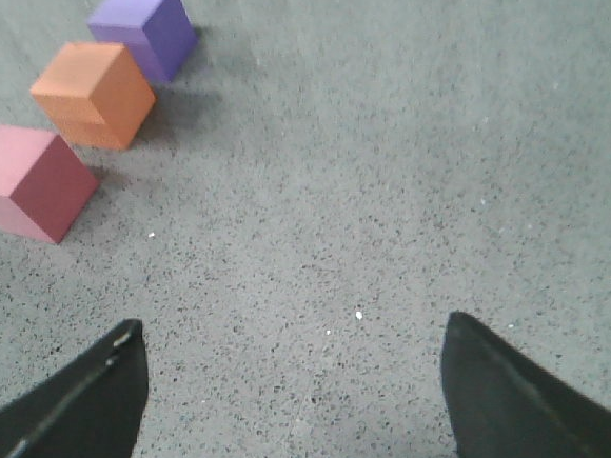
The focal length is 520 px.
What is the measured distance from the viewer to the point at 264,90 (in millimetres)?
447

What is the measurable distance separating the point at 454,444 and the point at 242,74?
343mm

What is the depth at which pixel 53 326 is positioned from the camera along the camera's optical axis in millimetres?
351

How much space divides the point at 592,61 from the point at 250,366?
0.334 metres

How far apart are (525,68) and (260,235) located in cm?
24.1

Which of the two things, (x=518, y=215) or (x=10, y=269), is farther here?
(x=10, y=269)

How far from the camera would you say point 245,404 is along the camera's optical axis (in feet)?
0.974

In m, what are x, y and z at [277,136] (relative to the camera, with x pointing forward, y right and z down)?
(0.412, -0.022, -0.074)

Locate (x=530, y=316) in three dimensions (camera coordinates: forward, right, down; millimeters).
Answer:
(295, 125, 48)

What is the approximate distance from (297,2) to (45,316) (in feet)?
1.201

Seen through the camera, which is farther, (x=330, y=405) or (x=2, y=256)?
(x=2, y=256)

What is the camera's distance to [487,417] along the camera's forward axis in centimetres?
9.7

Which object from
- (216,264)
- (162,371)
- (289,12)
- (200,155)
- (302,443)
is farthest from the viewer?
(289,12)

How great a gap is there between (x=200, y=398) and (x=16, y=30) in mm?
510

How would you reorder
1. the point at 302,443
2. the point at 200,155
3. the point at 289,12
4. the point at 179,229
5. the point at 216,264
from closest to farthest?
1. the point at 302,443
2. the point at 216,264
3. the point at 179,229
4. the point at 200,155
5. the point at 289,12

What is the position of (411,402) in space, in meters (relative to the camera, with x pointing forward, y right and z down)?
(0.282, 0.056, 0.092)

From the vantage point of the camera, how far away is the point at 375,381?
29.1 centimetres

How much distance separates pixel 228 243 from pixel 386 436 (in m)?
0.162

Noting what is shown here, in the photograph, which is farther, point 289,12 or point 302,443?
point 289,12

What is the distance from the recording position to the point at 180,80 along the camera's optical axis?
0.476m

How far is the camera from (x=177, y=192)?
1.307ft

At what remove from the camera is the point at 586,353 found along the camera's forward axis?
27.9 centimetres

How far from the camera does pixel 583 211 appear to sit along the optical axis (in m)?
0.326
